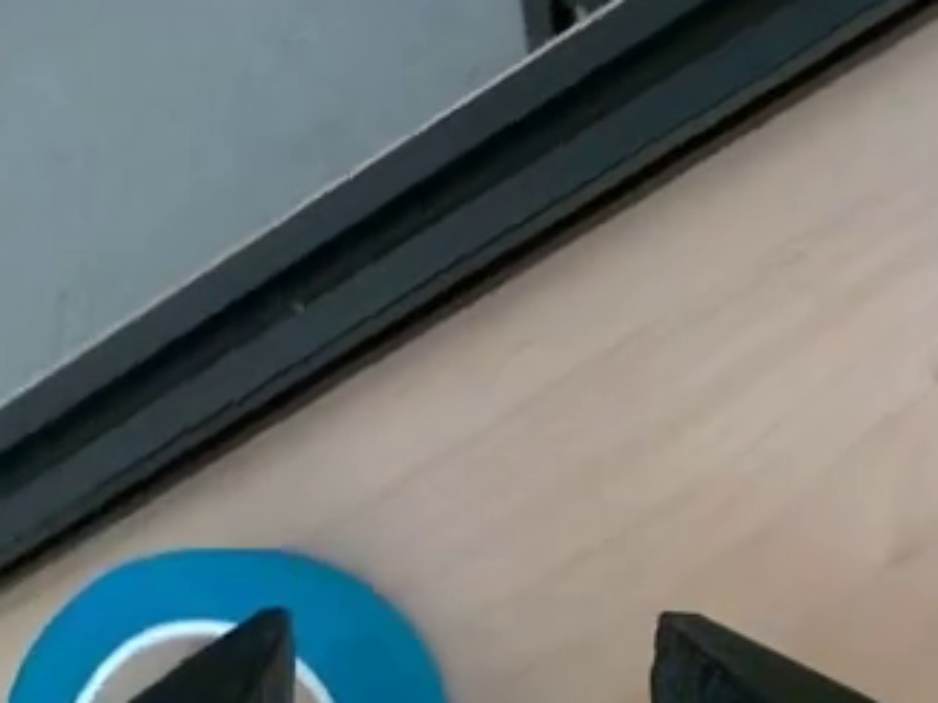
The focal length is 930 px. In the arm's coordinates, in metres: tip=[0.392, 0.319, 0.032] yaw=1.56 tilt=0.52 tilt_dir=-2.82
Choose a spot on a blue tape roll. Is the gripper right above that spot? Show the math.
Blue tape roll: pixel (362, 655)
Going straight down, the gripper lands at: (484, 633)
Error right in the image ≈ -0.017 m
Error up in the image ≈ -0.003 m
Image right, in the arm's axes = (cos(yaw), sin(yaw)) = (cos(1.56), sin(1.56)) = (0.011, 1.000)
Image up, in the arm's axes = (-sin(yaw), cos(yaw)) = (-1.000, 0.011)
Move = error right × image right + error up × image up = -0.017 × (0.011, 1.000) + (-0.003) × (-1.000, 0.011) = (0.003, -0.017) m
Target = tip + move = (0.392, 0.319) + (0.003, -0.017) = (0.395, 0.302) m
Distance to move = √(0.003² + (-0.017)²) = 0.017 m
Lined up (within 0.02 m)? 0.017 < 0.02, so yes
